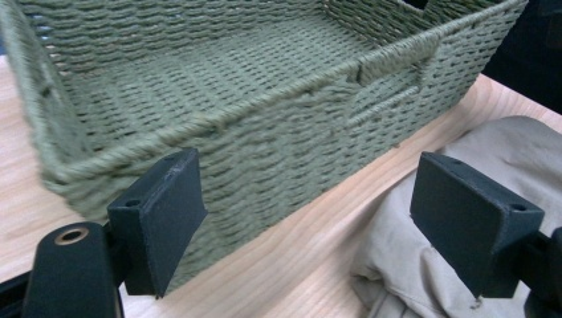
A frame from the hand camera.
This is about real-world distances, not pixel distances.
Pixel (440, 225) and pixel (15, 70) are 18.2 centimetres apart.
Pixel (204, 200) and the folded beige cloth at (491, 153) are 26.8 centimetres apart.
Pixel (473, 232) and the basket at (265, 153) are 10.2 centimetres apart.
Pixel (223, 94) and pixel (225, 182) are 18.3 centimetres apart.
